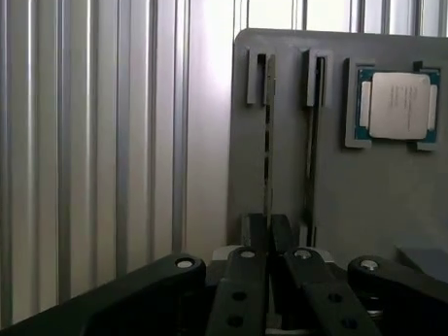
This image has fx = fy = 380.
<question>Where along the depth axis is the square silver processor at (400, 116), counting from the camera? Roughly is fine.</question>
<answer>The camera is separated from the square silver processor at (400, 116) by 24 cm.</answer>
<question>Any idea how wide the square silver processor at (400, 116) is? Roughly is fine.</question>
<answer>The width across the square silver processor at (400, 116) works out to 4 cm.</answer>
